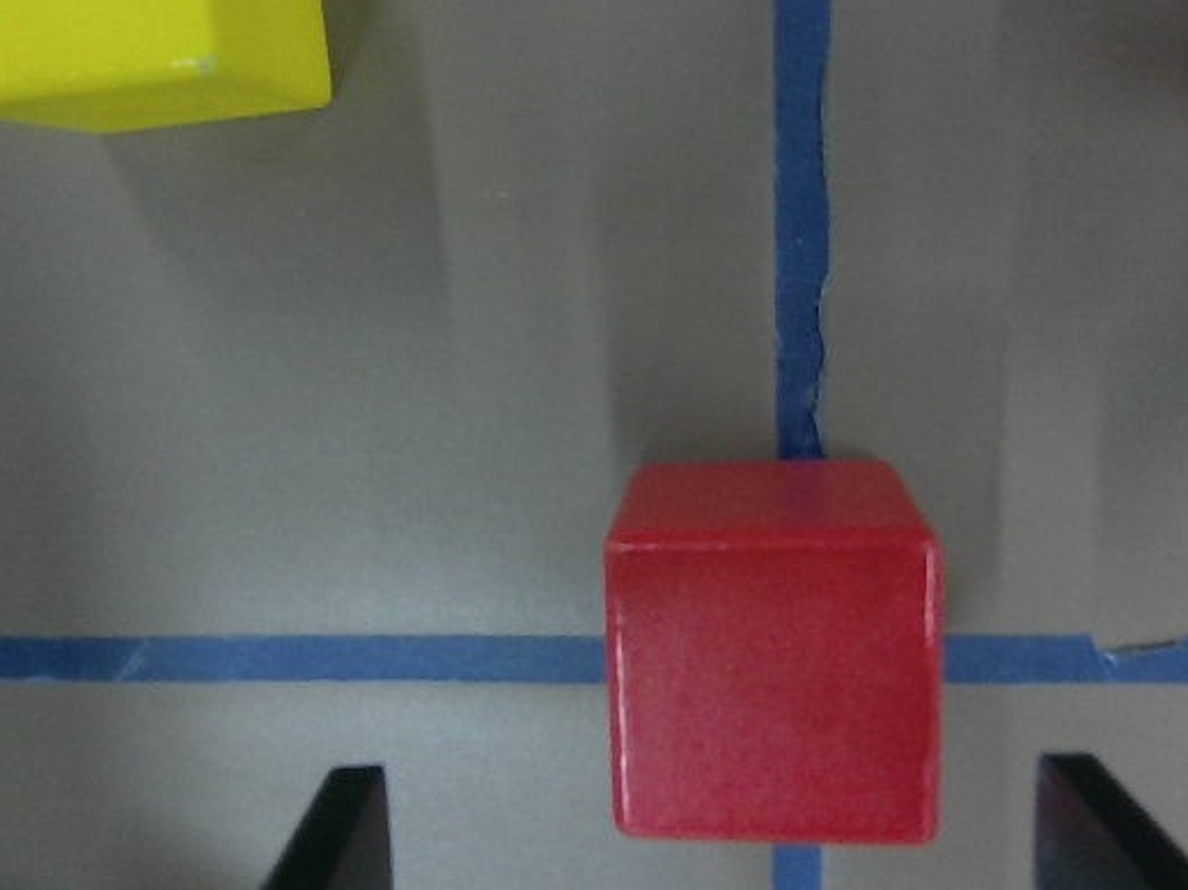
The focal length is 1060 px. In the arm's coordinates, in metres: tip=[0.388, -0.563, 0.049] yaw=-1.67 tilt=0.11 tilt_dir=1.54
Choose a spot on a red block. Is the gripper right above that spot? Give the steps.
Red block: pixel (771, 588)
Where the gripper would land: (707, 790)
Gap right in the picture ≈ 0.010 m
Gap up in the picture ≈ 0.032 m
Picture right, in the arm's axes = (cos(yaw), sin(yaw)) = (cos(-1.67), sin(-1.67)) = (-0.099, -0.995)
Picture up, in the arm's axes = (-sin(yaw), cos(yaw)) = (0.995, -0.099)
Move = gap right × picture right + gap up × picture up = 0.010 × (-0.099, -0.995) + 0.032 × (0.995, -0.099) = (0.031, -0.013) m
Goal = tip + move = (0.388, -0.563) + (0.031, -0.013) = (0.419, -0.576) m
Length of the move = √(0.031² + (-0.013)²) = 0.034 m
Lined up (within 0.02 m)? 0.034 ≥ 0.02, so no
